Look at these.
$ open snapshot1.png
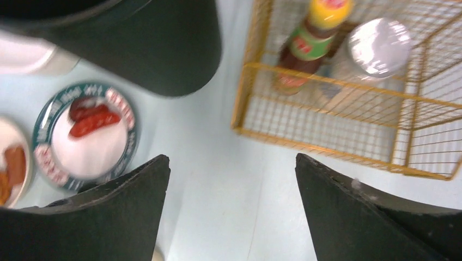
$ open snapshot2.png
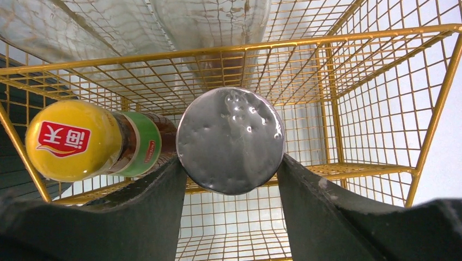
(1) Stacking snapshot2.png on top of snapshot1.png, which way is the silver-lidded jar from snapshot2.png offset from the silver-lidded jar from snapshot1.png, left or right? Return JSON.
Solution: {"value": "left"}
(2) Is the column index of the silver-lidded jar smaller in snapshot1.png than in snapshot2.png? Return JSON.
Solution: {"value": "no"}
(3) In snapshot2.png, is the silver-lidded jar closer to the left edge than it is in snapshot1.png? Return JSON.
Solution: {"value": "yes"}
